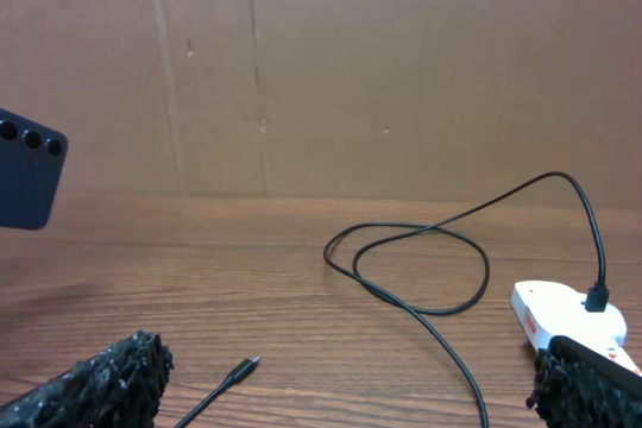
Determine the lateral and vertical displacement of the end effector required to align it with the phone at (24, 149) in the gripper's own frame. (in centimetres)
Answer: Left 22.9 cm; up 0.2 cm
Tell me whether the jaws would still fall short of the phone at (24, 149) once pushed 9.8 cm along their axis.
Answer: Yes
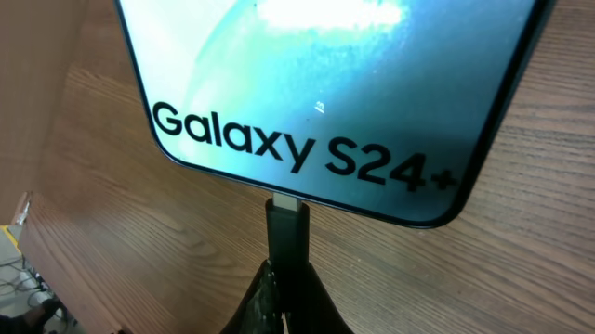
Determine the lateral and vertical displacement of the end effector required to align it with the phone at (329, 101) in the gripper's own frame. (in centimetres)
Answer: Right 0.7 cm; up 5.9 cm
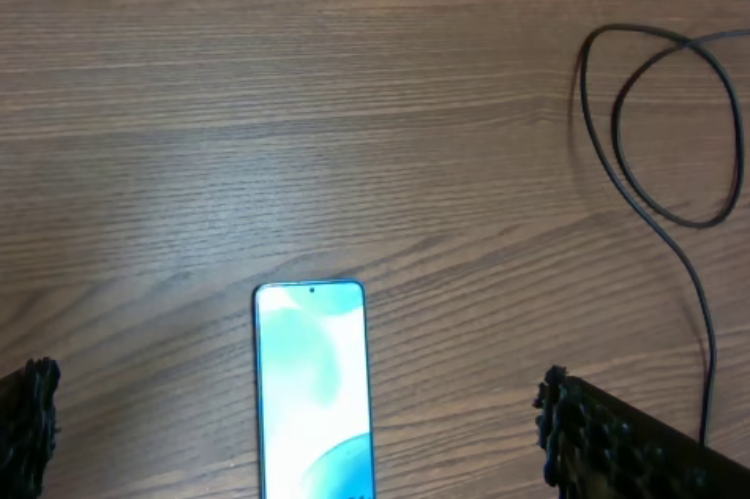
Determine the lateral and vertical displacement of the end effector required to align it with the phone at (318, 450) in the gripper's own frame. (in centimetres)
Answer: Right 1.0 cm; down 20.7 cm
